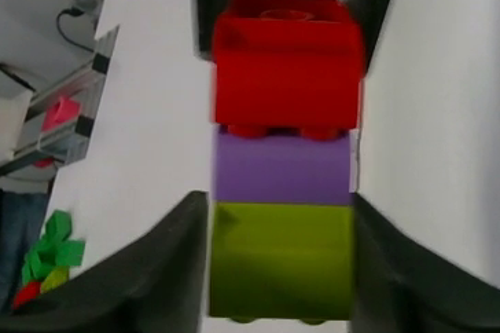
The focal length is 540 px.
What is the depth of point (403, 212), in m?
0.371
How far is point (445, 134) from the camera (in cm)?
36.9
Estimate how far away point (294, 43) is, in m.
0.118
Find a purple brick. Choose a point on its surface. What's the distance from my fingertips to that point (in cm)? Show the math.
Where the fingertips would meet: pixel (271, 208), depth ~ 14.9 cm
Purple brick: pixel (276, 167), depth ~ 11.9 cm
Ahead = object depth - fingertip depth = 11.9 - 14.9 = -3.0 cm
Right of the fingertips ~ 0.2 cm
Down from the fingertips ~ -1.3 cm
Total distance = sqrt(ahead**2 + right**2 + down**2) = sqrt((-3.0)**2 + 0.2**2 + (-1.3)**2) = 3.3 cm
